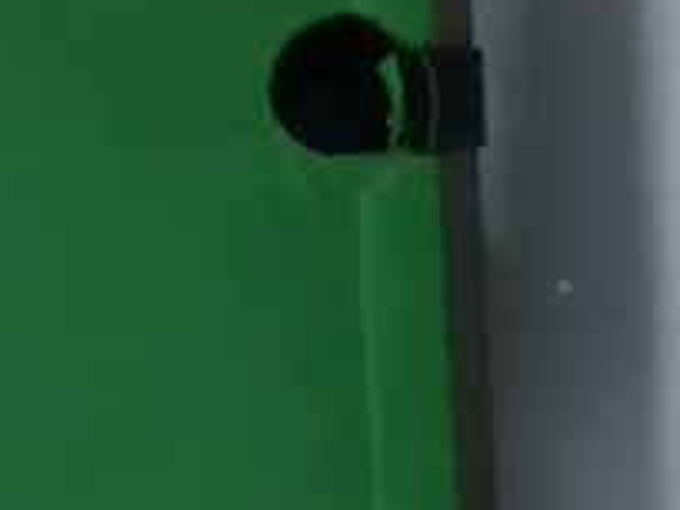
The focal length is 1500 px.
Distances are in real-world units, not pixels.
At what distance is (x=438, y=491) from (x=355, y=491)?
2.1 centimetres

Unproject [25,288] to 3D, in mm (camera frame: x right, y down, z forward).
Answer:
(-77, 8, 366)

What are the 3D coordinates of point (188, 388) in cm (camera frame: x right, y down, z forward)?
(-3.7, 3.3, 37.4)

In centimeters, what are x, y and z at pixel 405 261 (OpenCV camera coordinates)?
(1.5, 0.2, 36.5)

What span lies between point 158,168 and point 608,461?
16.9 cm

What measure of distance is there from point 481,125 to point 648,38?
0.326 feet

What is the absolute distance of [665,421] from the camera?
45.5 cm

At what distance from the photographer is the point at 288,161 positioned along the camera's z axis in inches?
14.58

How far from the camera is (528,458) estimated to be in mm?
451

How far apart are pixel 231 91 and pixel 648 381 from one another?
0.161 m

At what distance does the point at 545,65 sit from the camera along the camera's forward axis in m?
0.437

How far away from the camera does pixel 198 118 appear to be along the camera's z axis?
1.203ft

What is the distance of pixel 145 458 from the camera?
375 millimetres

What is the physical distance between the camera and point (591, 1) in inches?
17.18

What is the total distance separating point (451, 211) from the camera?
0.363 meters

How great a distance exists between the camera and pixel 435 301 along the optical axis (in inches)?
14.39

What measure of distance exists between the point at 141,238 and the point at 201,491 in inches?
2.58
